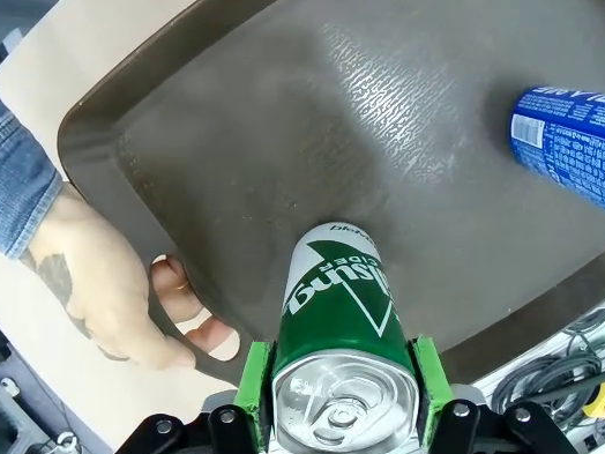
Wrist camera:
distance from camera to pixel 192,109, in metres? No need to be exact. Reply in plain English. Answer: The camera sees pixel 192,109 at a depth of 0.22 m.
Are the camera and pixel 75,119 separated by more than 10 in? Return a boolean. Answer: False
